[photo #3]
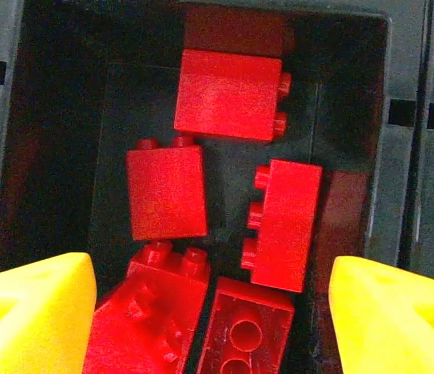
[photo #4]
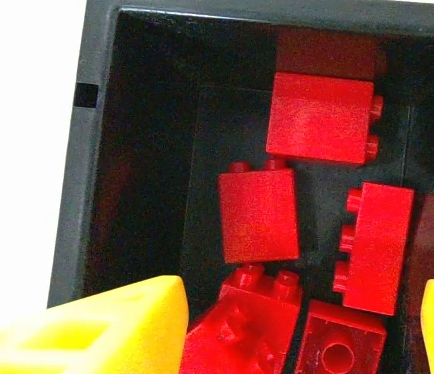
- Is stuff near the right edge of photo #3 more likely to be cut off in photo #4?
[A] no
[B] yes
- [B] yes
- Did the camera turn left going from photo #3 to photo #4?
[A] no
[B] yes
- [B] yes
